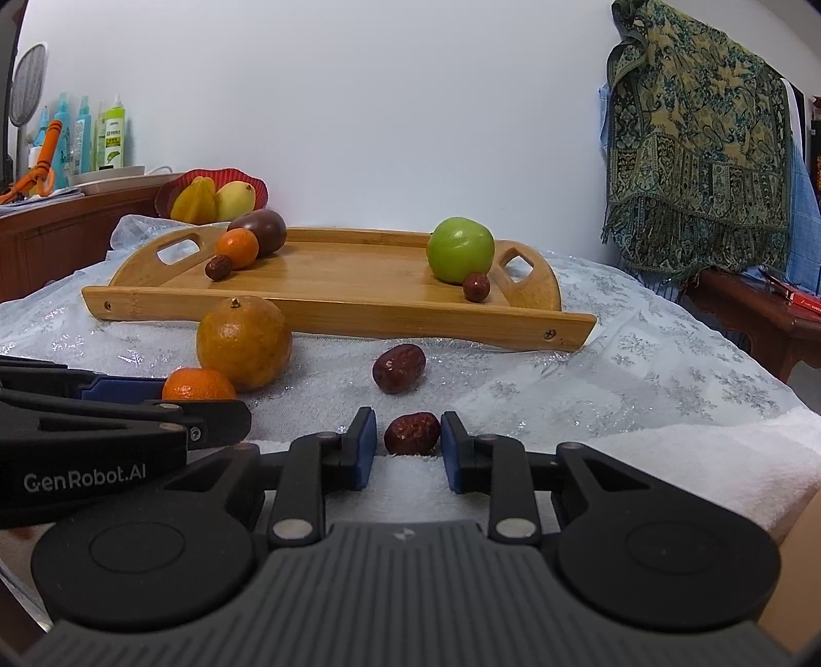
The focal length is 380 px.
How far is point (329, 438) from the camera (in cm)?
9.8
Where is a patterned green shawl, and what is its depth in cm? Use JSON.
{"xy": [699, 140], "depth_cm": 57.1}
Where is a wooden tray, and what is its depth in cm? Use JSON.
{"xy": [363, 283], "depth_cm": 32.0}
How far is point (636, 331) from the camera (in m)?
0.291
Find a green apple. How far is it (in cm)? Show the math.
Location: (460, 246)
Opposite edges: (452, 283), (468, 219)
Size in the image = √((468 − 452)² + (283 − 219)²) = 66 px
Real size ≈ 5.8 cm
Distance from the camera = focal length × real size / size in the image = 380 × 5.8 / 66 = 33.4 cm
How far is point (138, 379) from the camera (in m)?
0.144
